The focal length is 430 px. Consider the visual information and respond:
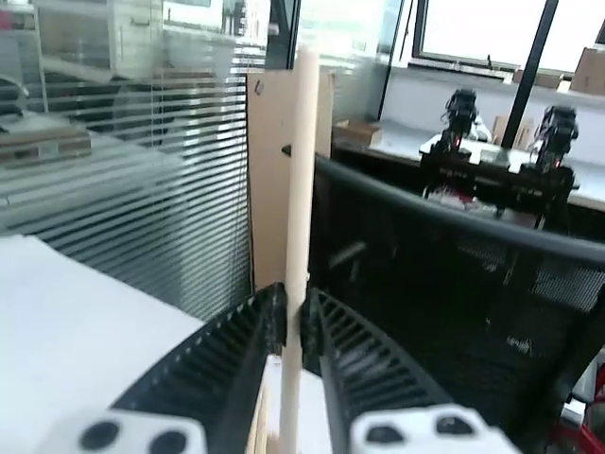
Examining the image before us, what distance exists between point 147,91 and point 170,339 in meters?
0.549

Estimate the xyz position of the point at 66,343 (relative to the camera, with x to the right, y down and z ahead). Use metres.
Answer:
(-0.256, 0.122, 0.449)

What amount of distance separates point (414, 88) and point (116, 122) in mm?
1665

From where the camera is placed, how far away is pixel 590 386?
589 mm

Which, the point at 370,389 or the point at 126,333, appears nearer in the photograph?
the point at 370,389

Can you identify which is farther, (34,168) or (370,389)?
(34,168)

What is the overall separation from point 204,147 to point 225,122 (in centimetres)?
8.7

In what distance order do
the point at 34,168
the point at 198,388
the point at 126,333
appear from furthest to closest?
the point at 34,168, the point at 126,333, the point at 198,388

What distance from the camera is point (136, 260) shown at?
2.964 feet

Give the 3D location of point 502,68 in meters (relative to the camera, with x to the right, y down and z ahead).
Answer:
(0.872, -0.721, 1.945)

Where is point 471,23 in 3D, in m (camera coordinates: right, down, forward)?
(0.731, -0.928, 1.947)

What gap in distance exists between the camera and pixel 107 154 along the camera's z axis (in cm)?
78.8

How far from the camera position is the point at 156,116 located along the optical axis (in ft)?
2.829

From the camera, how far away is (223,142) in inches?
41.17

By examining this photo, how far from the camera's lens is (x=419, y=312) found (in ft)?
2.117

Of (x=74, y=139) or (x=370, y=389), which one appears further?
(x=74, y=139)

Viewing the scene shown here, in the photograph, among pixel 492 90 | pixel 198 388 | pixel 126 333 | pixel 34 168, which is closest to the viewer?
pixel 198 388

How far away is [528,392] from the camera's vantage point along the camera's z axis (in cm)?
59.3

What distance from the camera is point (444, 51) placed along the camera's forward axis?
6.661 ft

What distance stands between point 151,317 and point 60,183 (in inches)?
14.73

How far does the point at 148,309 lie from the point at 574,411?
57.5 centimetres

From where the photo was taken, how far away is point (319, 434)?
382mm

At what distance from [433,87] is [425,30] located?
0.262m
